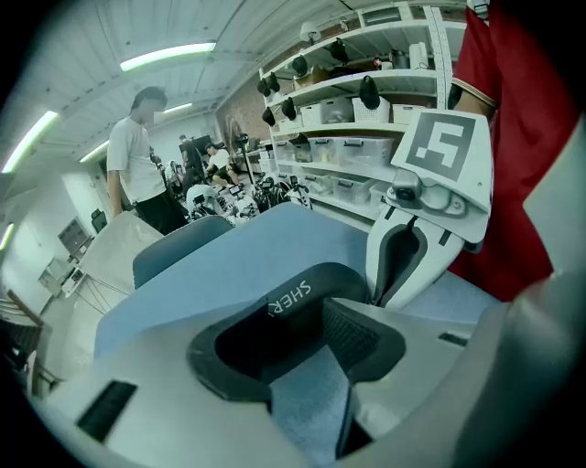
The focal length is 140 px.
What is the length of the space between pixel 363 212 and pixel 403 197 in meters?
1.462

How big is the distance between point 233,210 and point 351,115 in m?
1.536

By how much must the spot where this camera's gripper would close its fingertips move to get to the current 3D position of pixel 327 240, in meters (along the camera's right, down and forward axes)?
(0.051, -0.037, 0.137)

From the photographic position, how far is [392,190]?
12.8 centimetres

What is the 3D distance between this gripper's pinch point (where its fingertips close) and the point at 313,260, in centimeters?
10.9

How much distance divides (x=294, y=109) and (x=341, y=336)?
6.429ft

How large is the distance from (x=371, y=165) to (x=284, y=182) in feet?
3.268

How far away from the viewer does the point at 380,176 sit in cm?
108.1

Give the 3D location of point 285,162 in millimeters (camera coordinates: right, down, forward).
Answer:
(-139, -1011, 1872)

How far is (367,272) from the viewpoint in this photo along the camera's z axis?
0.451ft

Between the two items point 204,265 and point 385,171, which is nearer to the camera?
point 204,265

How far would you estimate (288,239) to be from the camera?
0.855ft

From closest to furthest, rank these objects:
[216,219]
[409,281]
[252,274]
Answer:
[409,281] → [252,274] → [216,219]

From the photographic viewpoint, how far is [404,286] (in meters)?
0.102

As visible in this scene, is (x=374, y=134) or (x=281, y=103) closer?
(x=374, y=134)

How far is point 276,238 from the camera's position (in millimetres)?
267

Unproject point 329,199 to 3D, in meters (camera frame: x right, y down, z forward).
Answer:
(0.440, -0.416, 1.725)

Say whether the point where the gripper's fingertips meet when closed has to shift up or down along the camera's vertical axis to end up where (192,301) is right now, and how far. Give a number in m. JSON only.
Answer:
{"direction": "down", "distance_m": 0.055}

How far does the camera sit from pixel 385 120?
2.826 feet

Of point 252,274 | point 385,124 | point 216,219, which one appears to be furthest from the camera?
point 385,124

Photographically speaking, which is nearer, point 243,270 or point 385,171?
point 243,270

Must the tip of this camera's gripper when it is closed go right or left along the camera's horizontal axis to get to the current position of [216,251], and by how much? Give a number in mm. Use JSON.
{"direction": "left", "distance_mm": 164}

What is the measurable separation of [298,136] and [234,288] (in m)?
1.768

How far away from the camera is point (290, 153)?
1.735 meters

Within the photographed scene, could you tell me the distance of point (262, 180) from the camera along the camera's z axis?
5.946ft

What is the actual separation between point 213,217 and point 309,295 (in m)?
0.319

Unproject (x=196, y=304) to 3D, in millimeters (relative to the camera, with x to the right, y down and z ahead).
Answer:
(-149, 111, 169)
